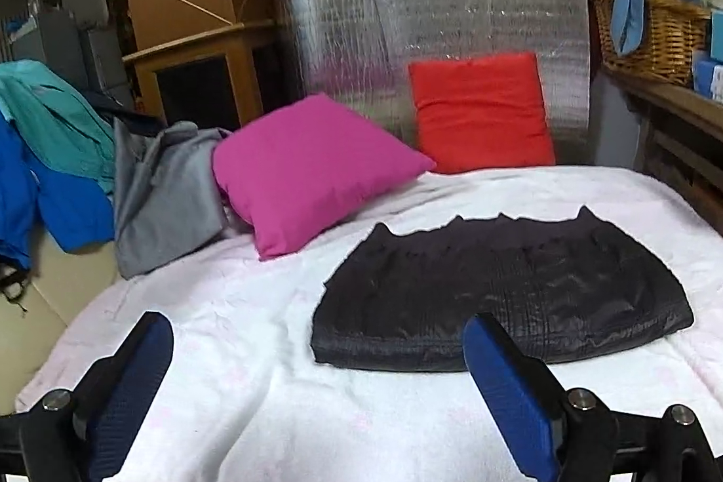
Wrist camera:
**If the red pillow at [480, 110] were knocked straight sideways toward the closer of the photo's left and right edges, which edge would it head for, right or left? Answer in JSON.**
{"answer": "right"}

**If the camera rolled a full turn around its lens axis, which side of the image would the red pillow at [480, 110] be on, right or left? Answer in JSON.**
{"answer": "right"}

